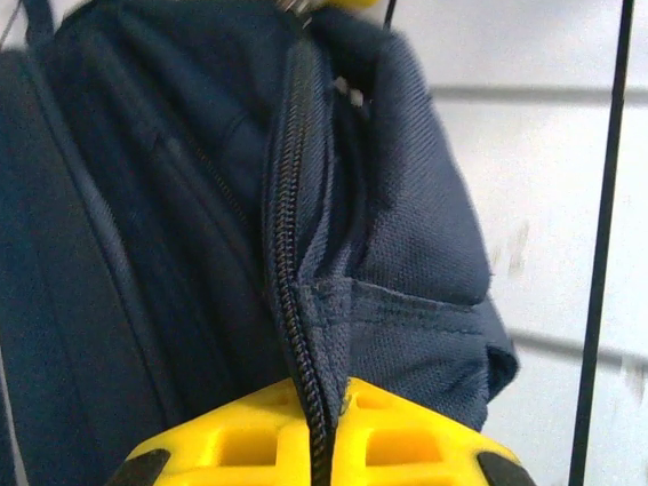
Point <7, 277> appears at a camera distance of 13.6 cm.
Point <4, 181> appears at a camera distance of 14.7 cm.
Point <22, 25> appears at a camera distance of 32.8 cm.
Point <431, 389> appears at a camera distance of 10.3 cm.
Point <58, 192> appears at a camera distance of 13.8 cm.
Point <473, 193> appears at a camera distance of 18.4 cm.
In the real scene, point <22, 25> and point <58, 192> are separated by 28.0 cm, point to point.
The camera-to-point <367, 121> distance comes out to 11.3 cm.
